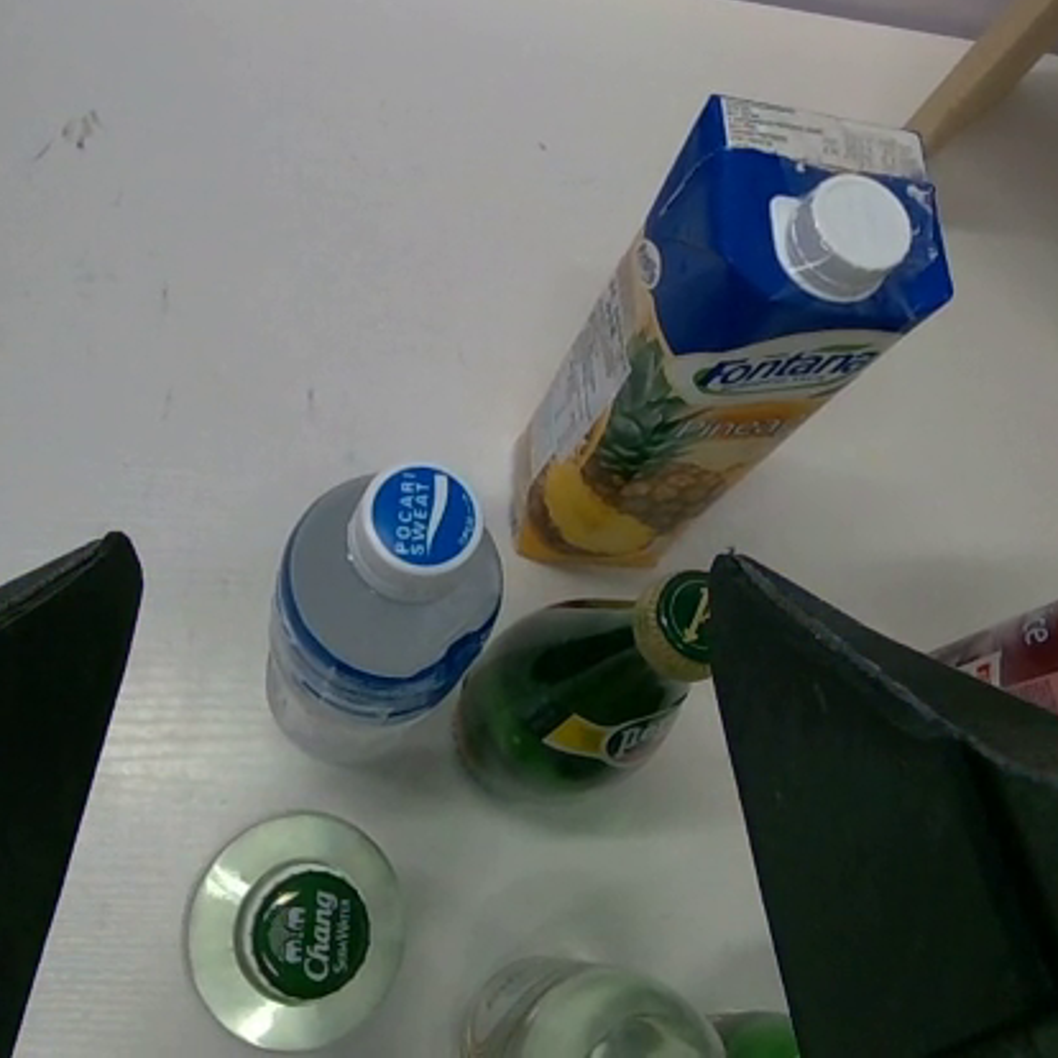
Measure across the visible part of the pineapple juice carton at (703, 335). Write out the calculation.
Actual span ≈ 7.7 cm
Endpoints: (611, 284), (823, 402)
Span in the image = √((823 - 611)² + (402 - 284)²) = 243 px
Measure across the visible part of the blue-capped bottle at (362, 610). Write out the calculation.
Actual span ≈ 6.0 cm
Endpoints: (273, 603), (492, 622)
Span in the image = √((492 - 273)² + (622 - 603)²) = 220 px
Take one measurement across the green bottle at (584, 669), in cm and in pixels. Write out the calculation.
Actual span ≈ 6.0 cm
Endpoints: (567, 604), (613, 780)
Span in the image = √((613 - 567)² + (780 - 604)²) = 182 px
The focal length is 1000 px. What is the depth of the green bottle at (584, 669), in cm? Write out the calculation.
Depth = focal length × actual span / span in the image = 1000 × 6.0 / 182 = 33.0 cm
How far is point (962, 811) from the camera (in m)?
0.074
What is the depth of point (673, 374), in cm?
30.6
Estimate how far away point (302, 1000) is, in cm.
22.6
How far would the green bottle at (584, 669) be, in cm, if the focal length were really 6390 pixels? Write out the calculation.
Depth = focal length × actual span / span in the image = 6390 × 6.0 / 182 = 210.7 cm
